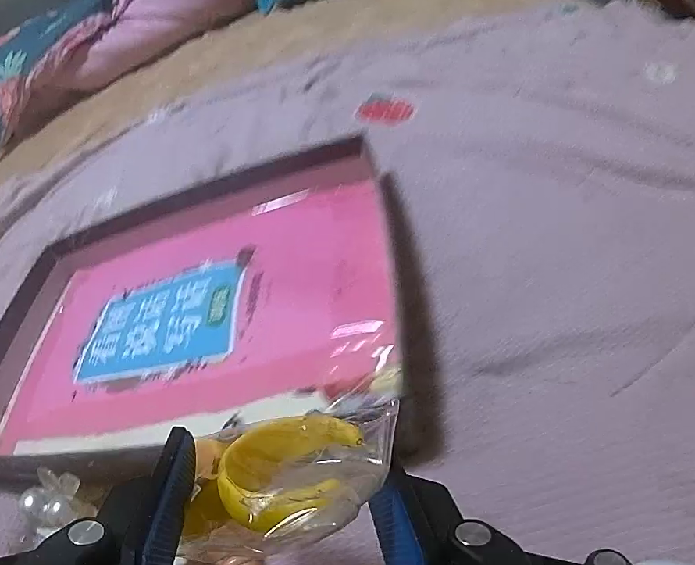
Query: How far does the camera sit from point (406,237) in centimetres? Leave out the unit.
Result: 29.2
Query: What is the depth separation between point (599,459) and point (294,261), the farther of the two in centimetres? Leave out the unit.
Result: 14.5
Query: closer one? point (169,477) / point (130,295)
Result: point (169,477)
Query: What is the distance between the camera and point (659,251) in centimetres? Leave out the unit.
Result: 22.7
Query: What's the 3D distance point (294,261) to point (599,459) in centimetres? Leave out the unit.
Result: 21.7
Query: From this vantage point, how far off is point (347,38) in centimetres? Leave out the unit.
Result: 68.4
